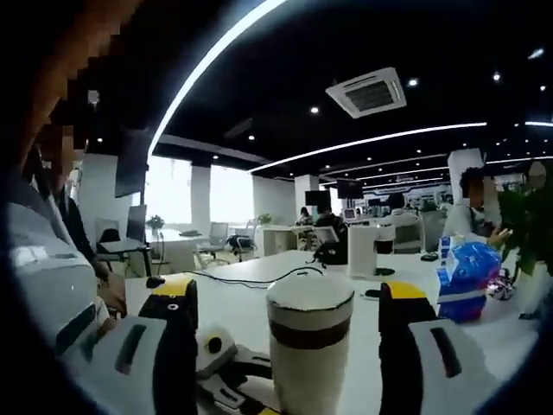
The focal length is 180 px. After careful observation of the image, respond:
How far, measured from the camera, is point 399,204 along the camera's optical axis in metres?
2.155

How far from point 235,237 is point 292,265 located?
7.581 ft

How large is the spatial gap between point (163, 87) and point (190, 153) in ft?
9.250

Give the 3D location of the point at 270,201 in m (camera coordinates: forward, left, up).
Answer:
(6.208, 0.535, 0.029)

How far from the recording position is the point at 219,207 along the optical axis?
5194 millimetres

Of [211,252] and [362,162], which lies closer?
[211,252]

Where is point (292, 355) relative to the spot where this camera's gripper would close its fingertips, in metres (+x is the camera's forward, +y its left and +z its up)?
(-0.043, 0.008, -0.041)

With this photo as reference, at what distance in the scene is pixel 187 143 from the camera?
13.081ft

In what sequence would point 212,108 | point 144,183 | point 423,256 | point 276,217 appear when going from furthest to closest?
point 276,217 → point 212,108 → point 144,183 → point 423,256

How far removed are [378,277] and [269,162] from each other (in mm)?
5361

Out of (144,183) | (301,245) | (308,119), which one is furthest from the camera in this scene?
(301,245)

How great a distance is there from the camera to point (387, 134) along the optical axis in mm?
3447

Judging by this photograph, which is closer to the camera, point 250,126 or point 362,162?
point 250,126

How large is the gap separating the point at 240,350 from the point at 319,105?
3.509 metres

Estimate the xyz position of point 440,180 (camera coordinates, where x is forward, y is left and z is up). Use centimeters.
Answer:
(458.7, -529.1, 77.3)

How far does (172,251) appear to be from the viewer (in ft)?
8.092

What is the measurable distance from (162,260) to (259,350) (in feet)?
9.727

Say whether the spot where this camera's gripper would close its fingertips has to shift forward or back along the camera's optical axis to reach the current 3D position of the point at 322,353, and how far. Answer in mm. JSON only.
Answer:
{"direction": "back", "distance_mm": 46}

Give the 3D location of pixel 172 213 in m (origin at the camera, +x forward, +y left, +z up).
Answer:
(4.083, 2.982, -0.295)

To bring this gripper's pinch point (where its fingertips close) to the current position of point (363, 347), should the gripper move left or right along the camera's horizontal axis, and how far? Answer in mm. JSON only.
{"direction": "right", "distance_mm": 141}

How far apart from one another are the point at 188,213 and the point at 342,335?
5.149 metres

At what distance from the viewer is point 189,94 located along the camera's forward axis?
2.398 m

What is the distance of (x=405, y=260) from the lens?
78.8 cm

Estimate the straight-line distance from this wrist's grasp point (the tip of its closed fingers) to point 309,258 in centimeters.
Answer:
105.7

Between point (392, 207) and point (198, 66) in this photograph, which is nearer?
point (198, 66)

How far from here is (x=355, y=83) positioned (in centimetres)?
192.2

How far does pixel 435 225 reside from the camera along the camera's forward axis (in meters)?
1.418
